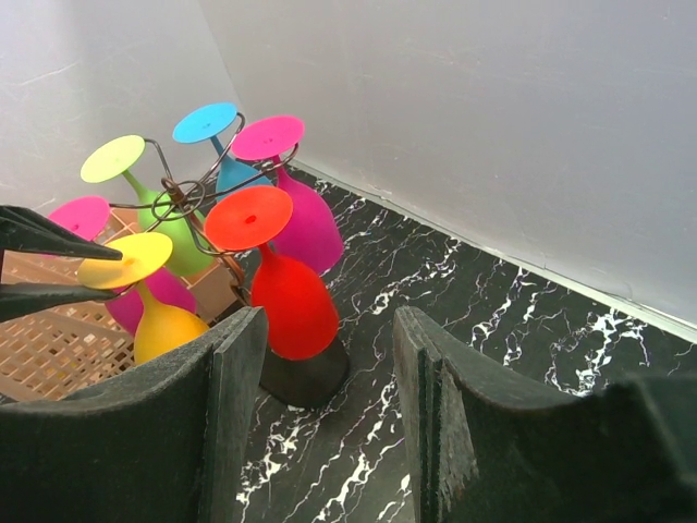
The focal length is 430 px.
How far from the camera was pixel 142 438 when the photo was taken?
0.210 ft

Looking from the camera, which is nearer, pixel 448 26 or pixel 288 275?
pixel 288 275

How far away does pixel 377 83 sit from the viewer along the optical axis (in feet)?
2.250

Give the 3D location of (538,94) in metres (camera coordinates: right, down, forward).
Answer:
(0.231, -0.209, 0.519)

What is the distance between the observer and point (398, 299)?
684mm

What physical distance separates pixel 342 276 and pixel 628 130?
451 mm

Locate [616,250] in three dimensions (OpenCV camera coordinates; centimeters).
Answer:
(36.6, -2.1, 58.1)

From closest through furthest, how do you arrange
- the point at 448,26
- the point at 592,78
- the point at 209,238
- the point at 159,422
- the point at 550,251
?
the point at 159,422
the point at 209,238
the point at 592,78
the point at 448,26
the point at 550,251

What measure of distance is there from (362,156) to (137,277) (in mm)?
575

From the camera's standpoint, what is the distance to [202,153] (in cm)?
100.2

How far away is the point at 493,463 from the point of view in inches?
2.43

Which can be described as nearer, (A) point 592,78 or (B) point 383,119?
(A) point 592,78

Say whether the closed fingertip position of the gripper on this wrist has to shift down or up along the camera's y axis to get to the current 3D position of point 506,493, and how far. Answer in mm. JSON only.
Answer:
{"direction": "down", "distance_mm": 17}

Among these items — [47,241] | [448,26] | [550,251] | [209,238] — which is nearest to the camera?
[47,241]

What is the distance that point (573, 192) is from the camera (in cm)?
57.0

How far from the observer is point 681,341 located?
55.2 cm

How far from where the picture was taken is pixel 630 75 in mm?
441

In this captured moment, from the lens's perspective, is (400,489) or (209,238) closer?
(209,238)

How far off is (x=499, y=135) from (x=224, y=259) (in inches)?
15.99

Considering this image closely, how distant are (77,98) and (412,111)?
24.00 inches

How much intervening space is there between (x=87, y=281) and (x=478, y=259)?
1.830 feet

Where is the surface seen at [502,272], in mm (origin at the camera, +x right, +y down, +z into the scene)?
(243, 12, 678)

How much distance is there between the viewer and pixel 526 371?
568 mm

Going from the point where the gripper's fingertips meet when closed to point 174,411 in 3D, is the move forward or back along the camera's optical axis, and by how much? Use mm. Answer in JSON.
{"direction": "back", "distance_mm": 73}

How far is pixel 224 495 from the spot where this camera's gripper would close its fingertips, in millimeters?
63

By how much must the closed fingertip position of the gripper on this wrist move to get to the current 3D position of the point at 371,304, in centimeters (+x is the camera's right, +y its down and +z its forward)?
(4.4, 4.6, 53.8)

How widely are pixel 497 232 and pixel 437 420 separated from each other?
2.161 feet
